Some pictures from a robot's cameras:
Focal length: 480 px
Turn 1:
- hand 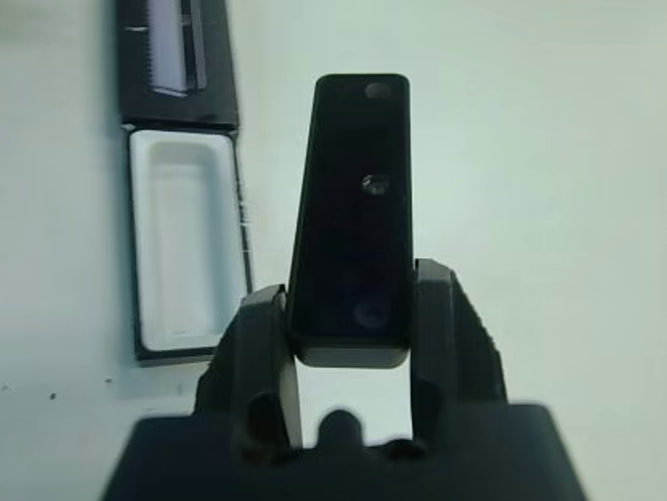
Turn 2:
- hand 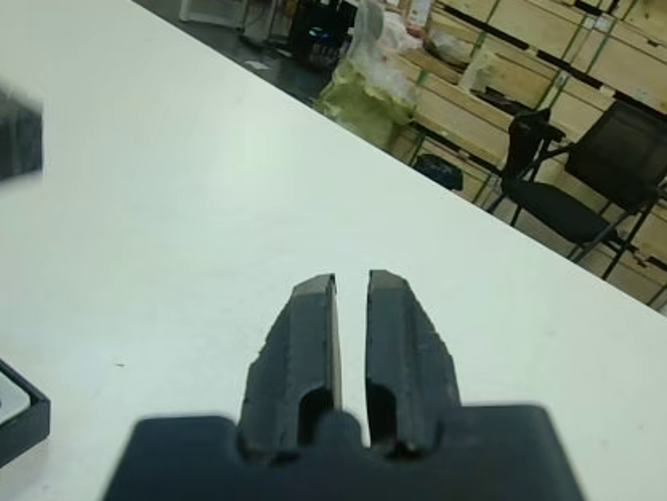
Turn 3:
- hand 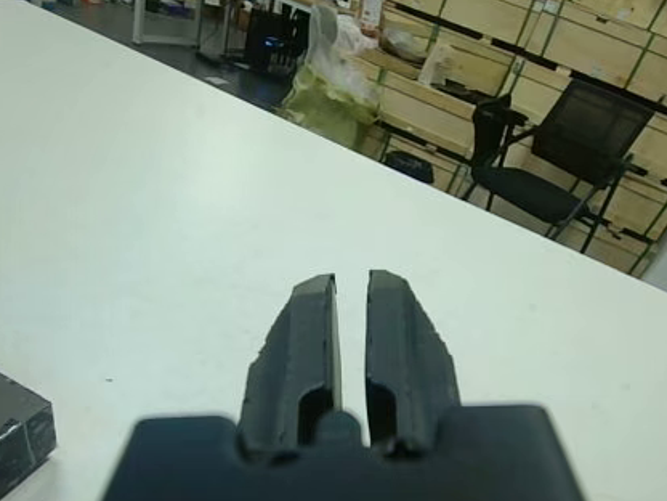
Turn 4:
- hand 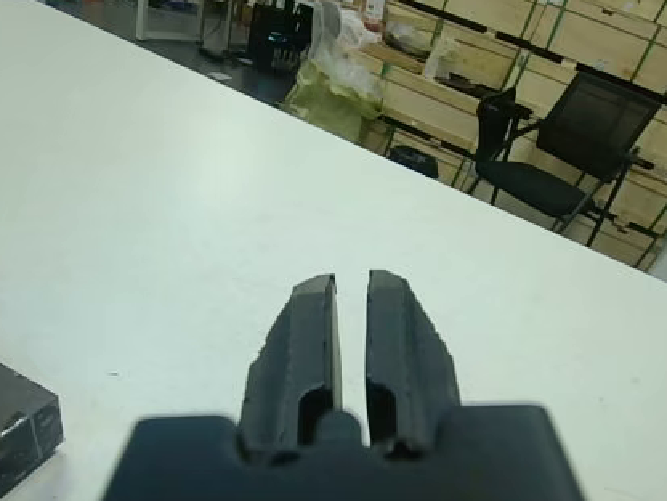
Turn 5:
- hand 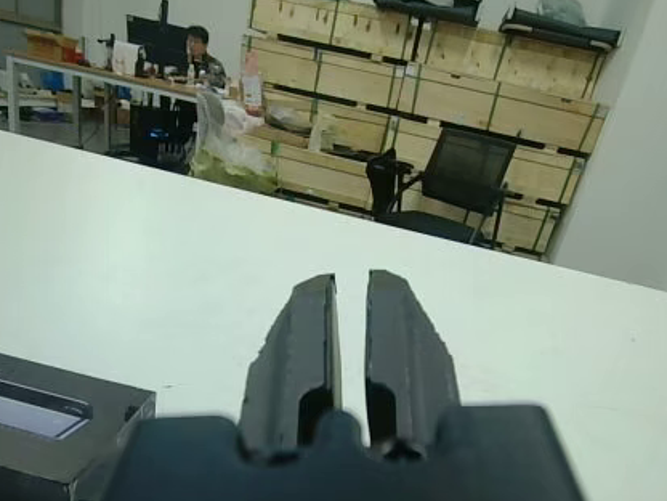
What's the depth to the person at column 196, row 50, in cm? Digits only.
384.0
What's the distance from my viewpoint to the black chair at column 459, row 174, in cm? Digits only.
245.8
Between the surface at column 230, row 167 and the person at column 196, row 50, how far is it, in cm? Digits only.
188.8
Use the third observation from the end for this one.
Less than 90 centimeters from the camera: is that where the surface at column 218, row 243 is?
Yes.
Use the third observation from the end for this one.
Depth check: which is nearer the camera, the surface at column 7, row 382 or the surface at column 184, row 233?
surface at column 7, row 382
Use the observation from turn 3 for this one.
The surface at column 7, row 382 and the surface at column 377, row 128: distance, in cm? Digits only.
261.2
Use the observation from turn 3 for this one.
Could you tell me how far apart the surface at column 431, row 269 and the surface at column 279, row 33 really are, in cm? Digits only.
413.6
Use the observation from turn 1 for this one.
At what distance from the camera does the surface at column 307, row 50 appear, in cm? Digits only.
29.2
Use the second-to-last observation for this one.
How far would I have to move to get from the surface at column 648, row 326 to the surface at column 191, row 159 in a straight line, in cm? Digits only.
44.5
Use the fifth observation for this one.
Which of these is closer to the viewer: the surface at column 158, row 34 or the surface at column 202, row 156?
surface at column 202, row 156
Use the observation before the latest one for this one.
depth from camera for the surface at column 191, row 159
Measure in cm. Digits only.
45.4
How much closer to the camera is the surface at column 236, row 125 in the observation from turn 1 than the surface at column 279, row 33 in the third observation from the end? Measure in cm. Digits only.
388.4
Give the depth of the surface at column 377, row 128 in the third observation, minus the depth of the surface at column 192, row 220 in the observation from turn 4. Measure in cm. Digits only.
230.5
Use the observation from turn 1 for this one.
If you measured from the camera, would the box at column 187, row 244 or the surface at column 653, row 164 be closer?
box at column 187, row 244
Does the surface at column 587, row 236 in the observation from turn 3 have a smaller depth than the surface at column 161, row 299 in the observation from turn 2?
No.
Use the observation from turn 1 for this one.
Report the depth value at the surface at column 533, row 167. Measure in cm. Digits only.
31.0
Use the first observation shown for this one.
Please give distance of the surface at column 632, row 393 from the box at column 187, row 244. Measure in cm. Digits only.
26.1
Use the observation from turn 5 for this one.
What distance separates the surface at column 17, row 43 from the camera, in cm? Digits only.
491.0
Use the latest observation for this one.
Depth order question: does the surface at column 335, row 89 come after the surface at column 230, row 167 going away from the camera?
Yes.
